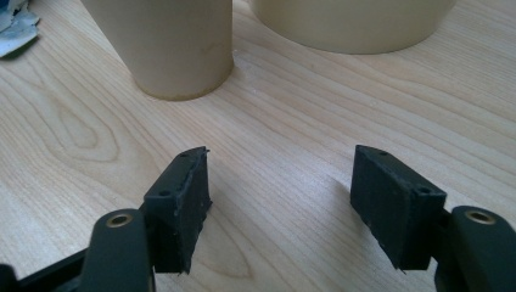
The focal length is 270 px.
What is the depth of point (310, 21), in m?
0.14
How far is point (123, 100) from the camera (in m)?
0.14
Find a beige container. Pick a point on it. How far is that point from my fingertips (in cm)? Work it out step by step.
Where the fingertips would meet: pixel (278, 161), depth ≈ 11.2 cm
Beige container: pixel (352, 27), depth ≈ 13.8 cm
Ahead = object depth - fingertip depth = 13.8 - 11.2 = 2.6 cm
Right of the fingertips ≈ 4.1 cm
Down from the fingertips ≈ -6.8 cm
Distance = √(ahead² + right² + down²) = √(2.6² + 4.1² + (-6.8)²) = 8.4 cm
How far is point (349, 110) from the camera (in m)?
0.13
